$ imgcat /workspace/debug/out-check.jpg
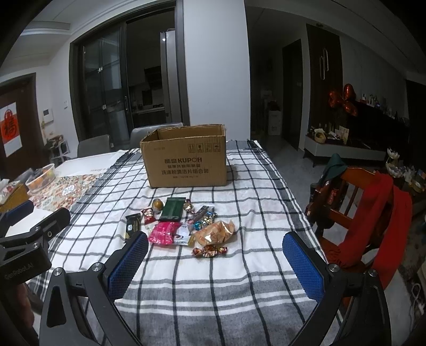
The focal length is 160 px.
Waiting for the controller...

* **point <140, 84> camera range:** 3.1 m.
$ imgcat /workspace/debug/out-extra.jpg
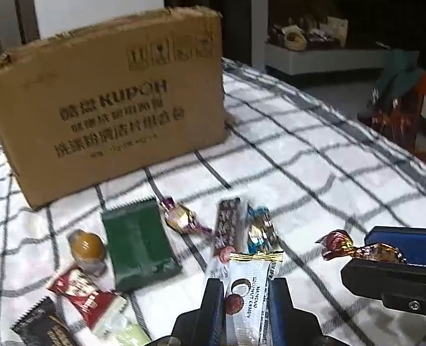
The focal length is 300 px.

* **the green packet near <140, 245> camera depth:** 0.2 m.
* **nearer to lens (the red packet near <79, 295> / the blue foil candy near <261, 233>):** The red packet.
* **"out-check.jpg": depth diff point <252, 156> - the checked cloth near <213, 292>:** 0.4 m.
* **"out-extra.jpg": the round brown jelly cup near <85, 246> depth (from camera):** 0.2 m.
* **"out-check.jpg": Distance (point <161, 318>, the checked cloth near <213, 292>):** 0.1 m.
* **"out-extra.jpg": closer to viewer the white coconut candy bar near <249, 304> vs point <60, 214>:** The white coconut candy bar near <249, 304>.
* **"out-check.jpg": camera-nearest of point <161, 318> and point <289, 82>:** Point <161, 318>.
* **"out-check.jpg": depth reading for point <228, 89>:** 1.3 m.
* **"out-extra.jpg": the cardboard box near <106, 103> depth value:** 0.3 m.
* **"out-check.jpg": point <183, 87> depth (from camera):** 1.3 m.
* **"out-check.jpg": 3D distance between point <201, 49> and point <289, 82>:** 2.3 m.
